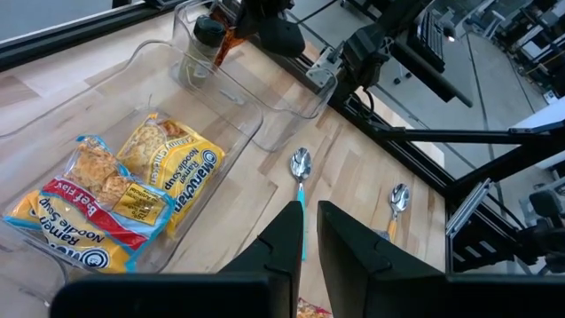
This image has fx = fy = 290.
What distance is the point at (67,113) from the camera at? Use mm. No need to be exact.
357 mm.
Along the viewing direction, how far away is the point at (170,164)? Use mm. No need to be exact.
328 mm.
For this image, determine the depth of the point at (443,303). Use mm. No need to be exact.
36 mm.
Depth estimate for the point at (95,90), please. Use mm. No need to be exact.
392 mm.
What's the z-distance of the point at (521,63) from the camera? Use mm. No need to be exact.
4746 mm.
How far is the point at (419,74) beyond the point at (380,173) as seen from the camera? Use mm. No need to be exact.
385 mm.
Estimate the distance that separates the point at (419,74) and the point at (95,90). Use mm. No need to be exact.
971 mm.
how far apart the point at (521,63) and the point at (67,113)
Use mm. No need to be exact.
6321 mm.
